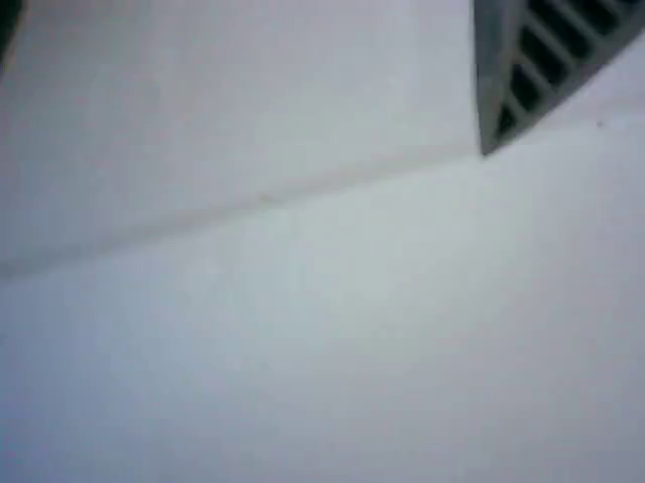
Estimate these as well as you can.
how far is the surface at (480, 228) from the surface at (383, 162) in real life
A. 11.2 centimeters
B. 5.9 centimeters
B
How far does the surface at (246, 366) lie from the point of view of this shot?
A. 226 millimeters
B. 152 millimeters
A
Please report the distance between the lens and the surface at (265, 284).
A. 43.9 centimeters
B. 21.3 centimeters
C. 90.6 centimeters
B
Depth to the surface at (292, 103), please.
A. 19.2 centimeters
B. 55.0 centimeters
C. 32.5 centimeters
A
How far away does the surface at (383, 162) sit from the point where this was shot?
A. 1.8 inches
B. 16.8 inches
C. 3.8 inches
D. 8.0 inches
D
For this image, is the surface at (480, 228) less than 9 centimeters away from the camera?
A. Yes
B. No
B
